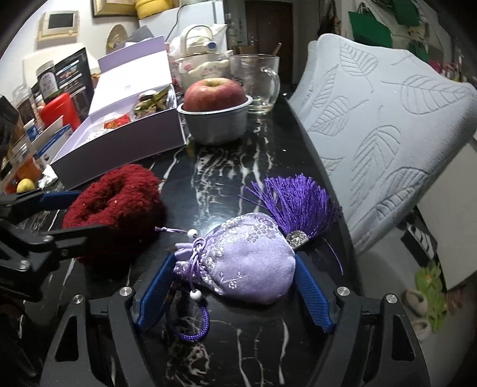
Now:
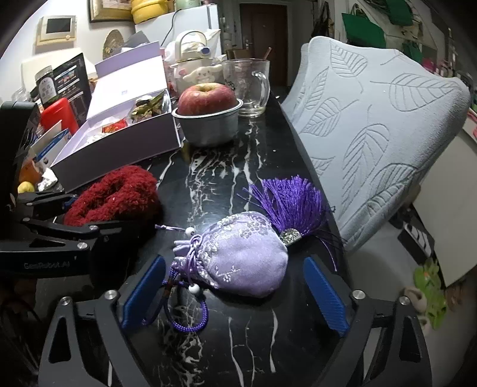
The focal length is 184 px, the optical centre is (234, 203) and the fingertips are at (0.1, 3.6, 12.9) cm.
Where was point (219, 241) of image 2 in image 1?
[224, 245]
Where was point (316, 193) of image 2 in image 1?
[321, 192]
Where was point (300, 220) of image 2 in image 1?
[306, 221]
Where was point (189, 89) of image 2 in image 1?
[195, 83]
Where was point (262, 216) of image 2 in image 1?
[269, 218]
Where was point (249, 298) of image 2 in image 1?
[256, 305]
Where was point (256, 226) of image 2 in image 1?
[263, 229]
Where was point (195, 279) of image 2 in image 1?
[198, 284]
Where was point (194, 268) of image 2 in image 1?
[197, 274]
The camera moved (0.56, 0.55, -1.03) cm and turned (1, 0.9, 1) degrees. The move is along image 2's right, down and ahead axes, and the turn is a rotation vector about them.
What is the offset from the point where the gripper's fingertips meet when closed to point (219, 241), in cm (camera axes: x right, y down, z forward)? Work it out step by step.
Match in image 1: (224, 245)
Lens distortion: small
Without the rotation = (224, 245) rotated by (-1, -0.9, -1) degrees = (222, 249)
Disparity in y = 249 - 241 = 8 px, too small to triangulate
Estimated depth ≈ 11.3 cm
Right of the camera = (x - centre x) × depth / focal length = (219 - 234) × 11.3 / 184 = -0.9 cm
Down from the camera = (y - centre y) × depth / focal length = (241 - 203) × 11.3 / 184 = 2.3 cm
Offset = (right, down, depth) - fingertips = (-0.9, 2.3, 11.3) - (0.1, 3.6, 12.9) = (-1.0, -1.3, -1.6) cm
Between the fingers? maybe
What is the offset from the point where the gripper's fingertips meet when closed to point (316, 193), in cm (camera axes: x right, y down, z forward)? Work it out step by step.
Match in image 1: (321, 192)
Lens distortion: small
Without the rotation = (321, 192) rotated by (-1, -0.9, -1) degrees = (317, 194)
Disparity in x = 317 - 316 = 1 px, too small to triangulate
Estimated depth ≈ 16.2 cm
Right of the camera ≈ 7.7 cm
Down from the camera ≈ -0.9 cm
Offset = (right, down, depth) - fingertips = (7.7, -0.9, 16.2) - (0.1, 3.6, 12.9) = (7.6, -4.5, 3.3) cm
Between the fingers? no
